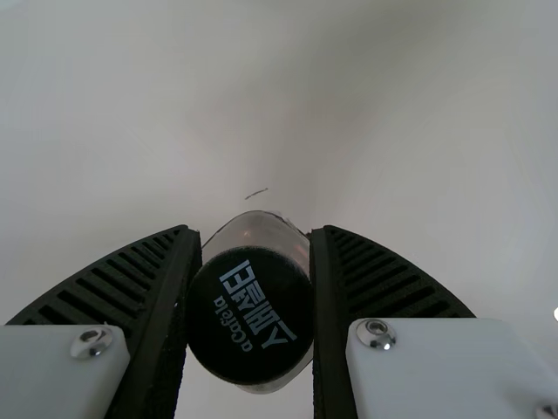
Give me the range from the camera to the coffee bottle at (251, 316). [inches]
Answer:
3.9 in.
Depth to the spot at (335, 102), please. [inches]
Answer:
13.4 in.
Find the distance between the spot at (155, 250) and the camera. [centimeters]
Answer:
10.8 cm.
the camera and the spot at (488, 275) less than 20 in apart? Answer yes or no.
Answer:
Yes.
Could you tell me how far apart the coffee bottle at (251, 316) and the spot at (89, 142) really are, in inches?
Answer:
11.9 in.
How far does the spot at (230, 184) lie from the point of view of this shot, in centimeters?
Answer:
31.8 cm.
